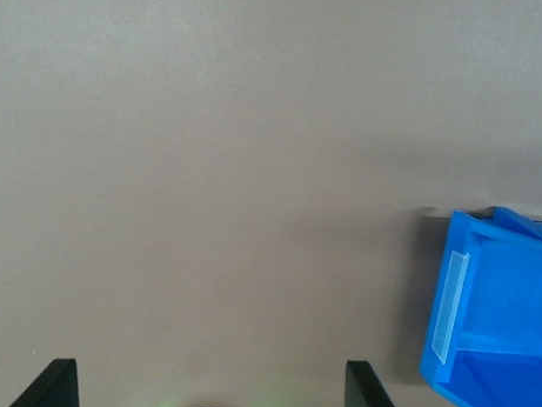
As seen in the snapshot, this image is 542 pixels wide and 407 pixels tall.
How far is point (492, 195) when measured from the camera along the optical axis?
1.977 ft

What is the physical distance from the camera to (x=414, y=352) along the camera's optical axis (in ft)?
2.181

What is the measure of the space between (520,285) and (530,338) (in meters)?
0.086

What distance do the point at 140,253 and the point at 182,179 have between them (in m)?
0.126

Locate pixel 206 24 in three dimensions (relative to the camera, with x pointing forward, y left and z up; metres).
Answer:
(0.553, 0.079, 0.217)

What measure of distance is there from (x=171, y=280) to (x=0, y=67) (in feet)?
1.184

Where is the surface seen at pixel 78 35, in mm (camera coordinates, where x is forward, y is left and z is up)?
(558, 241, 209)

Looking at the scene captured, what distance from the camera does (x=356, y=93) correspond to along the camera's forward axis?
0.572 metres

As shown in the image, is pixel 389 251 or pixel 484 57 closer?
pixel 484 57

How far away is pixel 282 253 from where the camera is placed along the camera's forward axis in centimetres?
62.9

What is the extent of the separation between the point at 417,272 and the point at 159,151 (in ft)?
1.264

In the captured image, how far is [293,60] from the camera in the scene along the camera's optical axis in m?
0.563

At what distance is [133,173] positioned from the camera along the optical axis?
1.979ft

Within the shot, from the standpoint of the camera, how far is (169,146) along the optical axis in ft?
1.945

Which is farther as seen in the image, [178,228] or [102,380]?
[102,380]

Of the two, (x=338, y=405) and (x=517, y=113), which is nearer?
(x=517, y=113)

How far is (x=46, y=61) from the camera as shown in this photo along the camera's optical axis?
0.567 meters
